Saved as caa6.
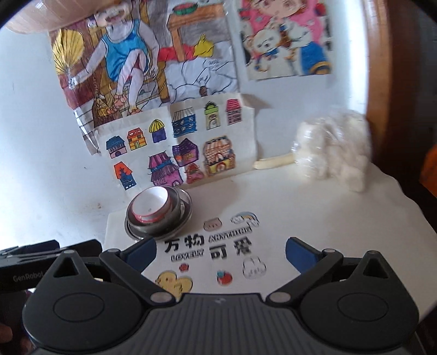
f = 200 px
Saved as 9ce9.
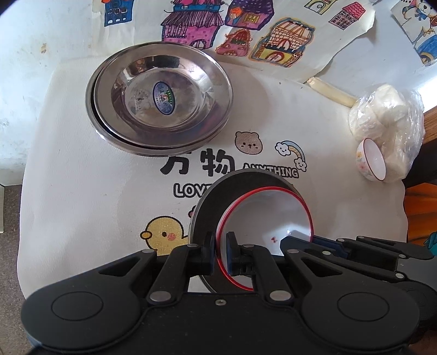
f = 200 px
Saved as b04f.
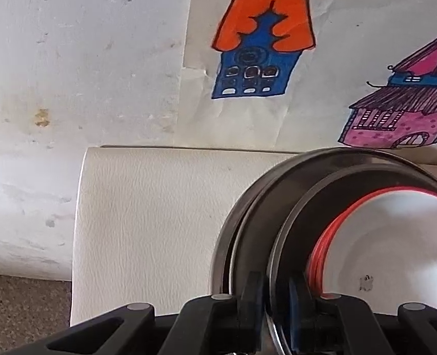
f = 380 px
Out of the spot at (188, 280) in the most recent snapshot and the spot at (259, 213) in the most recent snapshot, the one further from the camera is the spot at (188, 280) in the most recent snapshot.
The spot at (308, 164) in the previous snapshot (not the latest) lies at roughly 284 mm from the camera.
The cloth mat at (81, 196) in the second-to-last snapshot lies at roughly 172 mm from the camera.
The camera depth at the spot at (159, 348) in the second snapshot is 38 mm.
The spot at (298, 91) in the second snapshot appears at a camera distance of 317 mm.
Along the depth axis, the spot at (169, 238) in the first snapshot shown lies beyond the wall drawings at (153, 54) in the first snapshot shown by 96 mm.
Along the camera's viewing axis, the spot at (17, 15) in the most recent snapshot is 137 mm out.
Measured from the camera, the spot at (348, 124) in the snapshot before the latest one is 360 mm away.
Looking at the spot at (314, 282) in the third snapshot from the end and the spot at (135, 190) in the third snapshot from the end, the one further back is the spot at (135, 190) in the third snapshot from the end.
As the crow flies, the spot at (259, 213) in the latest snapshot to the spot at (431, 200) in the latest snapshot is 79 mm.
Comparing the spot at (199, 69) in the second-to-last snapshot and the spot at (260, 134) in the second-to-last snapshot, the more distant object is the spot at (260, 134) in the second-to-last snapshot.
